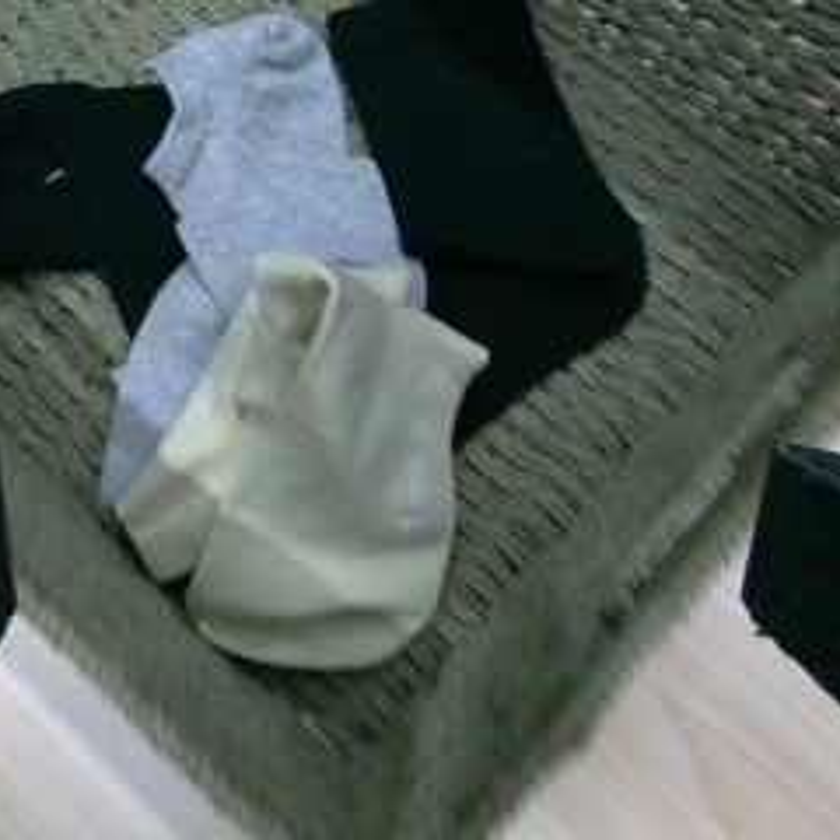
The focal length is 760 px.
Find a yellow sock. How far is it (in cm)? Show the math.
Location: (323, 474)
Endpoints: (192, 392), (450, 541)
Span in the image = sqrt((450 - 192)**2 + (541 - 392)**2) = 298 px
Physical span ~ 9.4 cm
Distance = focal length * physical span / span in the image = 760 * 9.4 / 298 = 24.0 cm
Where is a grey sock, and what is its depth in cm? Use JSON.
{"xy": [260, 194], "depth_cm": 25.7}
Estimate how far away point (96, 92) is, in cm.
27.7
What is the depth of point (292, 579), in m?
0.234
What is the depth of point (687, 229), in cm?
26.8
